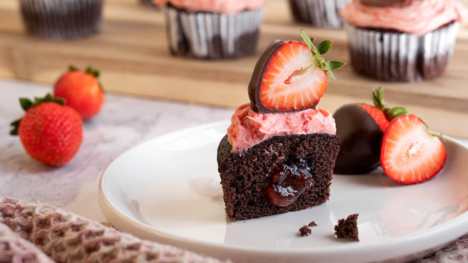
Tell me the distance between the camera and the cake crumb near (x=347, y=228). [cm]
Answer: 33.7 cm.
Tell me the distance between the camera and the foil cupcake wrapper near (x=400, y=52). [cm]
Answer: 51.4 cm.
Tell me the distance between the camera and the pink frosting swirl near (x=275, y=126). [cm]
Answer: 35.2 cm.
